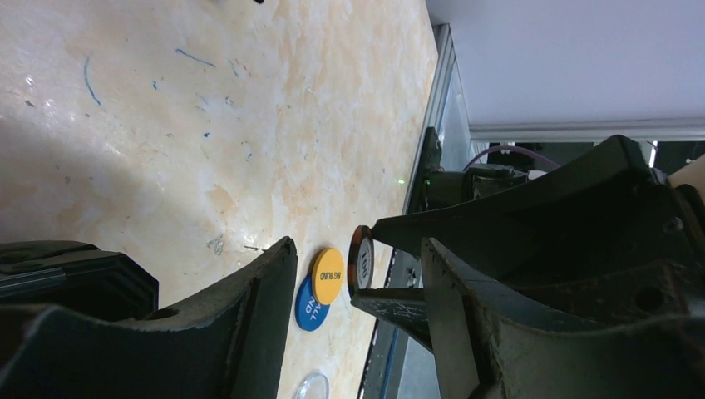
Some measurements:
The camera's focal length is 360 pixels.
Query: Looking at this photo, what's the depth of the surface at (511, 172)? Report lengths in mm.
Result: 458
Query: how far away is the surface at (261, 362) from the camera in this shot
Report lengths in mm.
Result: 94
Query: Please identify which of the surface at (115, 188) and the surface at (382, 199) is nearest the camera.
Result: surface at (115, 188)
Query: Check whether the distance from the camera to the surface at (352, 229) exceeds 200mm. Answer yes or no.
Result: Yes
Query: Does the surface at (401, 61) or the surface at (96, 26) sit farther from the camera?
Result: surface at (401, 61)
